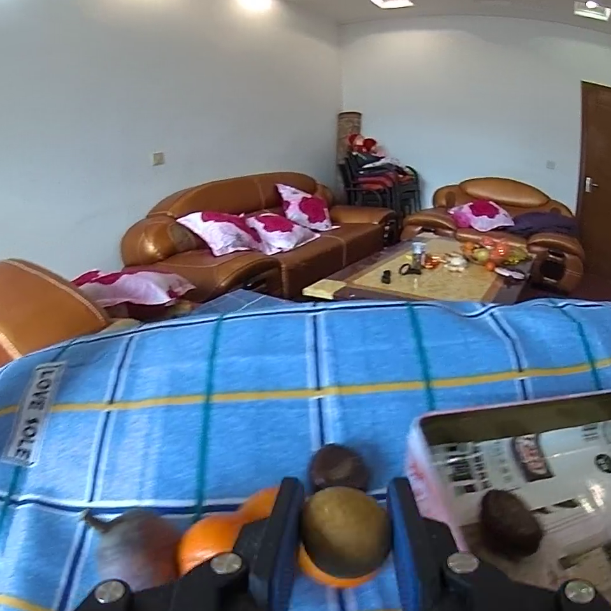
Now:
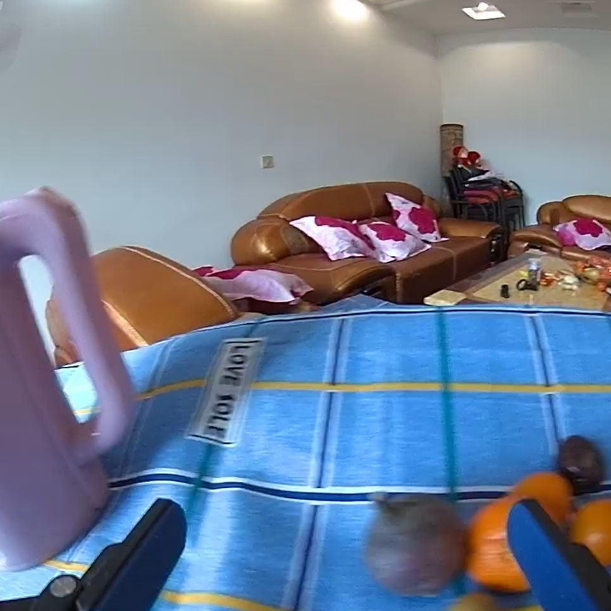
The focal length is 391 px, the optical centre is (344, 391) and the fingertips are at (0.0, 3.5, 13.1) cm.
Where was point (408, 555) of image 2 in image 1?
[113, 568]
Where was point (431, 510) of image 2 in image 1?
[137, 526]
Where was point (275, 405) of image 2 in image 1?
[66, 426]
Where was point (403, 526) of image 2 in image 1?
[110, 541]
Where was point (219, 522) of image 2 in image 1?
[17, 535]
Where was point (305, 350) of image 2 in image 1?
[95, 370]
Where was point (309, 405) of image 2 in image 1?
[91, 424]
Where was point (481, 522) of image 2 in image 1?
[184, 539]
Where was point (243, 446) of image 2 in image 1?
[41, 465]
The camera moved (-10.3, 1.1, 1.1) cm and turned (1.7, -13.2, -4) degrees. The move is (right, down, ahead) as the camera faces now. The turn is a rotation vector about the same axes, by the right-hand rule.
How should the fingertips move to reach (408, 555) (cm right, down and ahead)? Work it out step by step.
In image 1: (113, 568)
Lens distortion: too large to triangulate
Depth ~ 15.2 cm
Right of the camera ~ 2.7 cm
Down from the camera ~ 6.9 cm
From the fingertips = (right, down, depth) - fingertips = (2.7, 6.9, 15.2) - (0.0, 3.5, 13.1) = (2.7, 3.4, 2.1) cm
Between the fingers? no
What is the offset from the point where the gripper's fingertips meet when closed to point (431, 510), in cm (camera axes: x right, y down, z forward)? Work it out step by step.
In image 1: (137, 526)
Lens distortion: too large to triangulate
Depth ~ 16.3 cm
Right of the camera ~ 3.8 cm
Down from the camera ~ 5.2 cm
From the fingertips = (right, down, depth) - fingertips = (3.8, 5.2, 16.3) - (0.0, 3.5, 13.1) = (3.8, 1.7, 3.2) cm
Between the fingers? no
